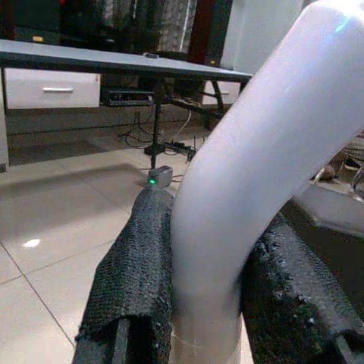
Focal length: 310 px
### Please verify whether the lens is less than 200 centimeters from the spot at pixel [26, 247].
yes

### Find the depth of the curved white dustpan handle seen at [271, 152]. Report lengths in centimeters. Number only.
6.2

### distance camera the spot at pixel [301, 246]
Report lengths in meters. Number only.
0.066

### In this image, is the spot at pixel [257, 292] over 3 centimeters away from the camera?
yes

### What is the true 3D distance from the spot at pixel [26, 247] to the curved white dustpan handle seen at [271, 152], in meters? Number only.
1.131

